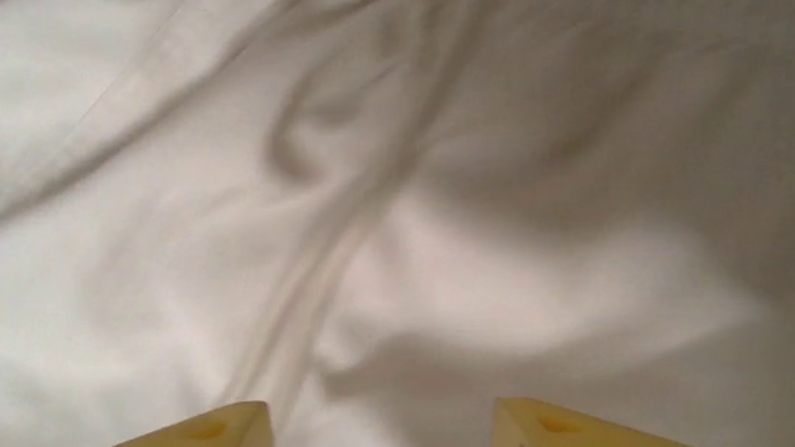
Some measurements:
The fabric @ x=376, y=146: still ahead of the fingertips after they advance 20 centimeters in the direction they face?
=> No.
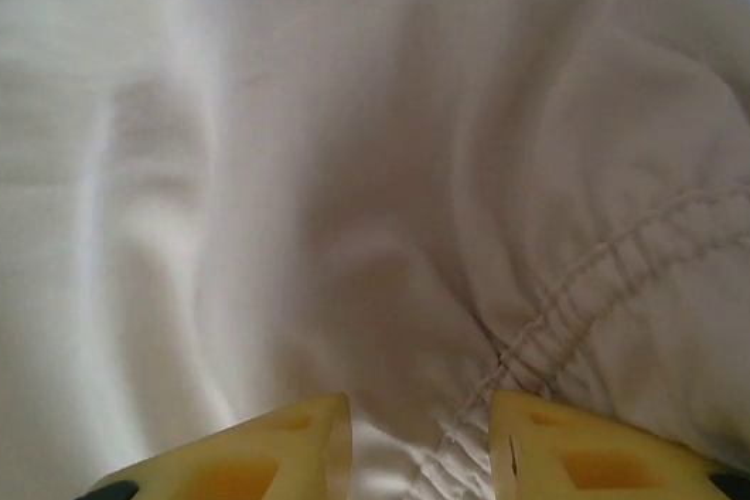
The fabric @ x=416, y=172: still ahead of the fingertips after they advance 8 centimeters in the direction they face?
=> No.
